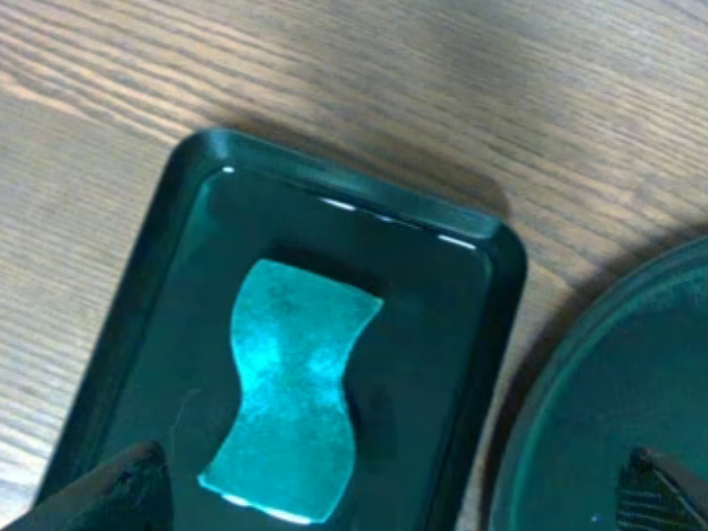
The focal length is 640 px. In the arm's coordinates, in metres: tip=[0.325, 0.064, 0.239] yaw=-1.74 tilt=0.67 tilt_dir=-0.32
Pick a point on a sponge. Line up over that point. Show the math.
Sponge: pixel (285, 389)
Where the gripper would land: (339, 411)
Offset right in the image ≈ -0.026 m
Offset up in the image ≈ 0.011 m
Image right, in the arm's axes = (cos(yaw), sin(yaw)) = (cos(-1.74), sin(-1.74)) = (-0.168, -0.986)
Image up, in the arm's axes = (-sin(yaw), cos(yaw)) = (0.986, -0.168)
Move = offset right × image right + offset up × image up = -0.026 × (-0.168, -0.986) + 0.011 × (0.986, -0.168) = (0.015, 0.024) m
New position = tip + move = (0.325, 0.064) + (0.015, 0.024) = (0.340, 0.088) m
Distance to move = √(0.015² + 0.024²) = 0.028 m
Already lined up (within 0.02 m)? 0.028 ≥ 0.02, so no
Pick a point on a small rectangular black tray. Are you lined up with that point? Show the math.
Small rectangular black tray: pixel (451, 284)
Where the gripper would land: (339, 411)
Offset right in the image ≈ 0.061 m
Offset up in the image ≈ 0.068 m
Image right, in the arm's axes = (cos(yaw), sin(yaw)) = (cos(-1.74), sin(-1.74)) = (-0.168, -0.986)
Image up, in the arm's axes = (-sin(yaw), cos(yaw)) = (0.986, -0.168)
Move = offset right × image right + offset up × image up = 0.061 × (-0.168, -0.986) + 0.068 × (0.986, -0.168) = (0.057, -0.072) m
New position = tip + move = (0.325, 0.064) + (0.057, -0.072) = (0.382, -0.008) m
Distance to move = √(0.057² + (-0.072)²) = 0.092 m
Lined up (within 0.02 m)? 0.092 ≥ 0.02, so no
